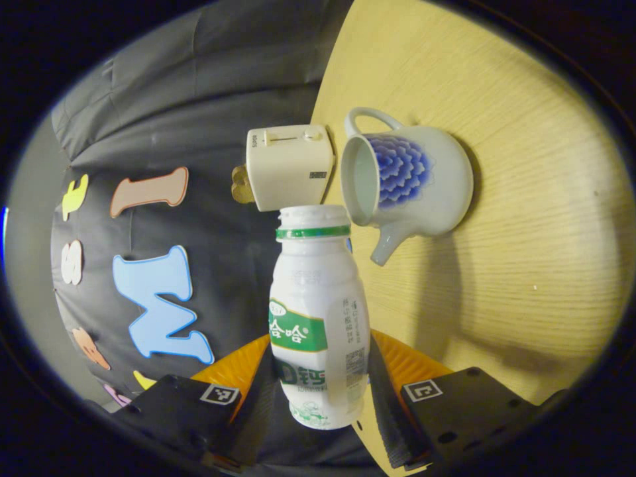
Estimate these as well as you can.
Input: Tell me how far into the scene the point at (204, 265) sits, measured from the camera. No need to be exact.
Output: 51 cm
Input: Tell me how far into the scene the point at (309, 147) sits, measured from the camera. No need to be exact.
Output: 37 cm
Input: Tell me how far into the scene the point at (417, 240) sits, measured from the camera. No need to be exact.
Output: 20 cm
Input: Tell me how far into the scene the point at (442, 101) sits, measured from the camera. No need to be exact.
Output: 12 cm
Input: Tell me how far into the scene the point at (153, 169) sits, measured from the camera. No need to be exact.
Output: 55 cm
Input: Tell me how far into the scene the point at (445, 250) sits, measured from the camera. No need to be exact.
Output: 16 cm
